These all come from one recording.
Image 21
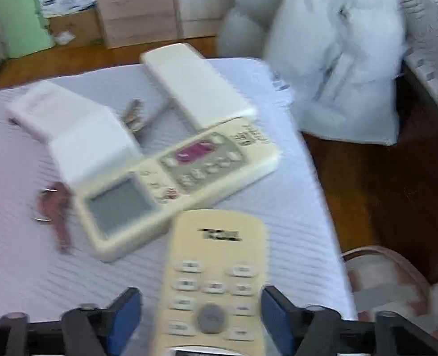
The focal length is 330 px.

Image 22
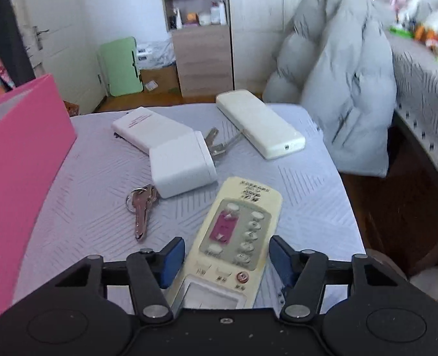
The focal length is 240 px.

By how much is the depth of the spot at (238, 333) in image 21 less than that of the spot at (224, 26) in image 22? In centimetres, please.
138.3 centimetres
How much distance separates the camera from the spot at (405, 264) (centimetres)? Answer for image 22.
59.9 centimetres
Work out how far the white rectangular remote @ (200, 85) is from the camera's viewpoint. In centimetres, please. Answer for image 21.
27.9 centimetres
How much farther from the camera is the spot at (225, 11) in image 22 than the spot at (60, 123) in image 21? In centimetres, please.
124.3 centimetres
